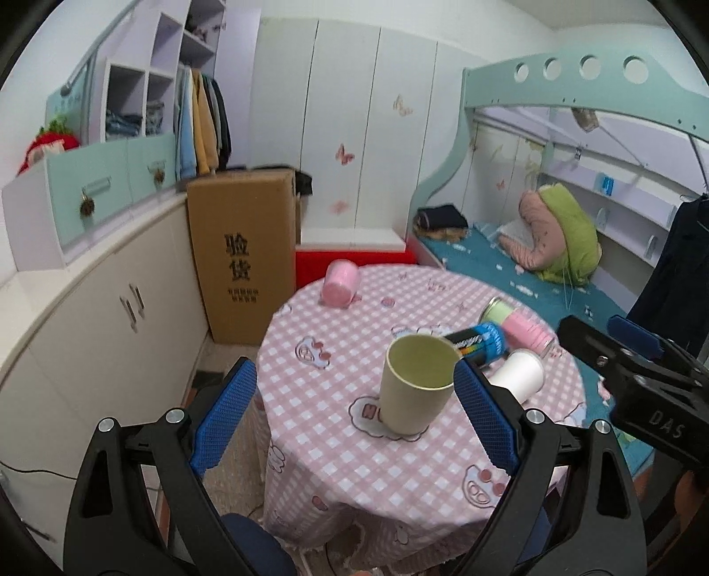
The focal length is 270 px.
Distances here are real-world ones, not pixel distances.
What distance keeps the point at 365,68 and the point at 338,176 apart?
2.531 ft

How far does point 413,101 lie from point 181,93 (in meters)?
1.386

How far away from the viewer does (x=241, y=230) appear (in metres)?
1.028

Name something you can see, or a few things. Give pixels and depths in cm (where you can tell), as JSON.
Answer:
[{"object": "cardboard box", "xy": [242, 253], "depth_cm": 108.3}, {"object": "pink checked cloth", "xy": [355, 465], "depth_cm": 24.1}, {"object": "pink cup", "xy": [339, 284], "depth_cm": 47.0}, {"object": "pale green cup", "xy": [417, 386]}]

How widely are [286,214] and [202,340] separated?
76.1cm

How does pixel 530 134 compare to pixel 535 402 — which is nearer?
pixel 535 402

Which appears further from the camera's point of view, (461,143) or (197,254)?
(461,143)

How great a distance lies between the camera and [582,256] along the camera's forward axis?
1.201 metres

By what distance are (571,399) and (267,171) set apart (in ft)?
4.492

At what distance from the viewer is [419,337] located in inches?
10.91

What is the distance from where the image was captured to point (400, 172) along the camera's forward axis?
1720 millimetres

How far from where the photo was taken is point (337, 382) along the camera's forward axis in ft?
1.132

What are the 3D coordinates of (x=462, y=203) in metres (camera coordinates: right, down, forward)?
(0.809, -0.621, 1.881)

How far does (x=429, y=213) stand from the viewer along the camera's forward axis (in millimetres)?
1670

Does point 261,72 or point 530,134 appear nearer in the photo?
point 261,72

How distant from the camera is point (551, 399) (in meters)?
0.311

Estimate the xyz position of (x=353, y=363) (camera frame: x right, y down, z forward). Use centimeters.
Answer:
(-0.3, 11.1, 37.9)

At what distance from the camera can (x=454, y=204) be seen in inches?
73.91
